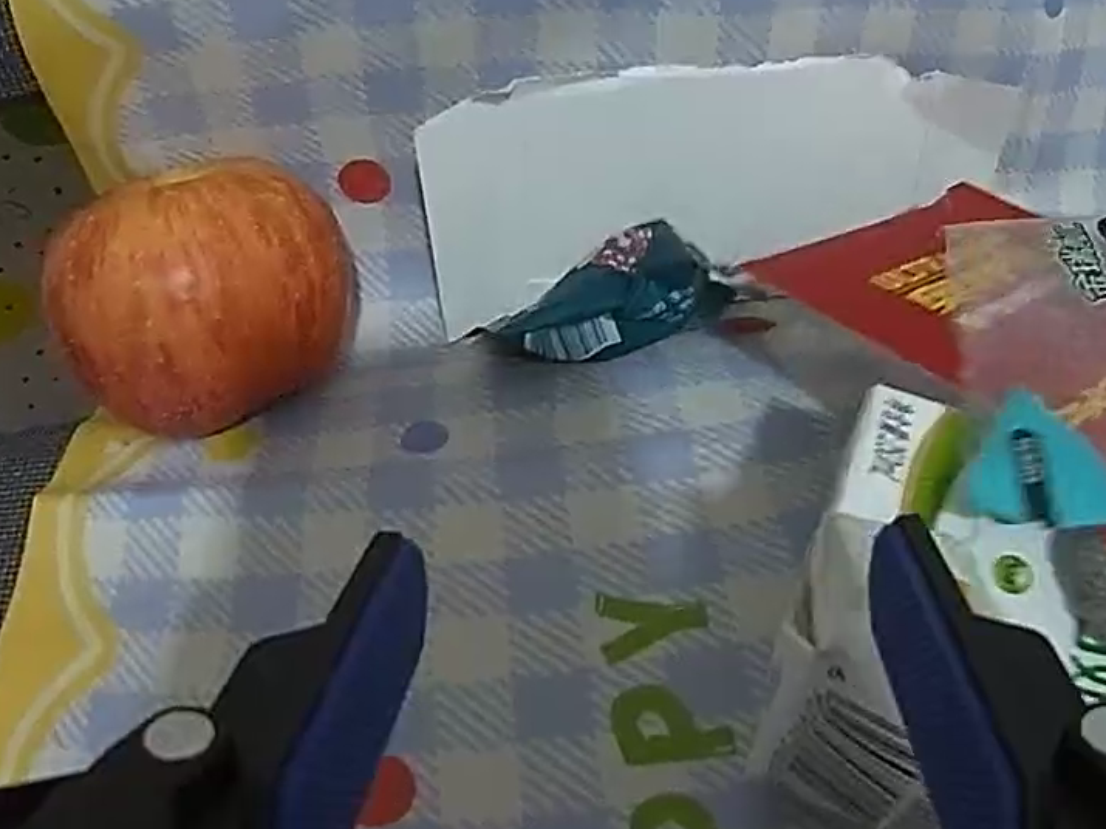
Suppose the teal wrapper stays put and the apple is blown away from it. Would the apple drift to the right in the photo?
no
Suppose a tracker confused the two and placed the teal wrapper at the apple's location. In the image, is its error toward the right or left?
left
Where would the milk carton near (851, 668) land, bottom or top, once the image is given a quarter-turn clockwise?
bottom
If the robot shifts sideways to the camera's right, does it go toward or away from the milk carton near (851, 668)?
toward
